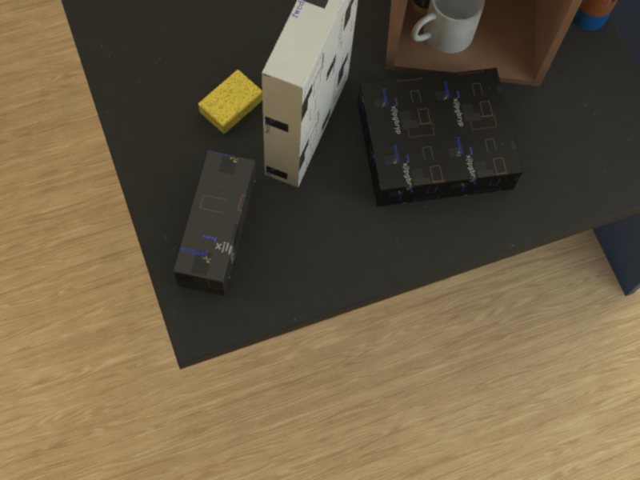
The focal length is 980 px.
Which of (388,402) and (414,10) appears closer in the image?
(414,10)

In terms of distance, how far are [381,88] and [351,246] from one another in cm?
24.4

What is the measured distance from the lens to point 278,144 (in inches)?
54.61

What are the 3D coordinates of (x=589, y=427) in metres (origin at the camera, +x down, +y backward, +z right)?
(0.385, -2.022, 0.553)

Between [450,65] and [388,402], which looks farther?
[388,402]

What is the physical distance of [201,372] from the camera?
2.03m

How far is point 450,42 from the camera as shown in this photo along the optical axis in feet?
5.08

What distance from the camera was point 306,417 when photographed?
6.581 feet

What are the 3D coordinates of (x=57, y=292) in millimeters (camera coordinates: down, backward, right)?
(111, -2079, -555)

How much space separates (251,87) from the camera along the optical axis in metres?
1.52

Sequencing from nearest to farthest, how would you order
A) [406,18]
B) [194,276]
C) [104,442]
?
[194,276] → [406,18] → [104,442]

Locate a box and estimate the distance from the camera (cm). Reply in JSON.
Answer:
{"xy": [305, 83], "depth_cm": 121.8}

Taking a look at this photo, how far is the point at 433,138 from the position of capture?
4.805 feet

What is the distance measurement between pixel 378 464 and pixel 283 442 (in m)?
0.20

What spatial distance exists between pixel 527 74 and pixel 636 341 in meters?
0.79

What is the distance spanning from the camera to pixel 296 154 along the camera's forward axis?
1394 millimetres

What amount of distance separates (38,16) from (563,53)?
1.30m

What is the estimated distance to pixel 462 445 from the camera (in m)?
2.00
